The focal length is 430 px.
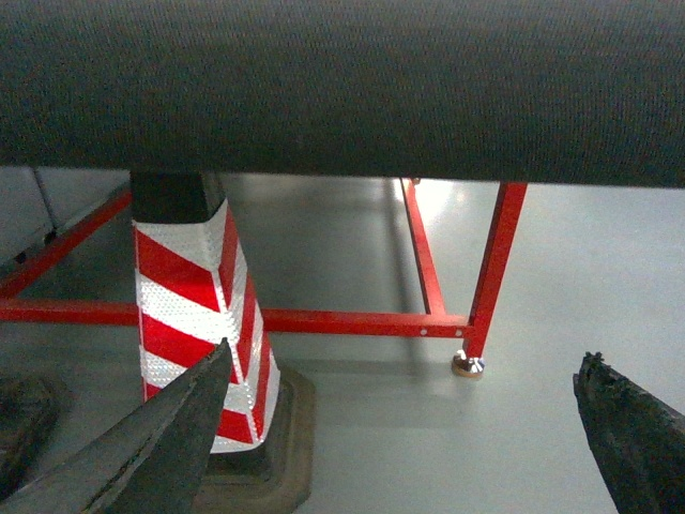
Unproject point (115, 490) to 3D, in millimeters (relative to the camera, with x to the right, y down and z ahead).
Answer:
(-34, 32, 61)

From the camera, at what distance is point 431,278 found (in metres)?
1.12

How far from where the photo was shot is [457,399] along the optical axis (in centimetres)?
96.2

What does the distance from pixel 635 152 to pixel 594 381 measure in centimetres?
9.9

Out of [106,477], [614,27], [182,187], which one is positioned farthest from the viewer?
[182,187]

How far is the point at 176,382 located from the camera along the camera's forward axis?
3.33 inches

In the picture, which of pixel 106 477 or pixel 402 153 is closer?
pixel 106 477

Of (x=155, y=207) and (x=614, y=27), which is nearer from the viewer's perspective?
(x=614, y=27)

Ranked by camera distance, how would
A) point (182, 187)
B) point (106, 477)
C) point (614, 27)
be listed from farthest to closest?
point (182, 187) → point (614, 27) → point (106, 477)

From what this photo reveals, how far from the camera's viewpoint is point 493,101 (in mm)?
142

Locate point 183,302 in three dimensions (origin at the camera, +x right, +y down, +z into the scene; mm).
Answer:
(-235, 52, 602)

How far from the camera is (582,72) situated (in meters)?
0.14

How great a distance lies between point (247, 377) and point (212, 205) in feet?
0.93

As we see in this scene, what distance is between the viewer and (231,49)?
0.443 ft

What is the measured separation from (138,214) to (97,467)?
54.8 centimetres

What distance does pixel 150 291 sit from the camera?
59.5 centimetres

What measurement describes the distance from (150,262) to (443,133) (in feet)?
1.73

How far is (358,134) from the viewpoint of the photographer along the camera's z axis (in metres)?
0.15

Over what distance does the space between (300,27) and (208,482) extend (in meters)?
0.75

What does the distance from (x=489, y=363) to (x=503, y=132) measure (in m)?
1.00

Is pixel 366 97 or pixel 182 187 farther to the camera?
pixel 182 187

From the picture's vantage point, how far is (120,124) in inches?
5.93

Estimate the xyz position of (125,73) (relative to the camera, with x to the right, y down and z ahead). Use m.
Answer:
(-0.074, -0.063, 0.140)
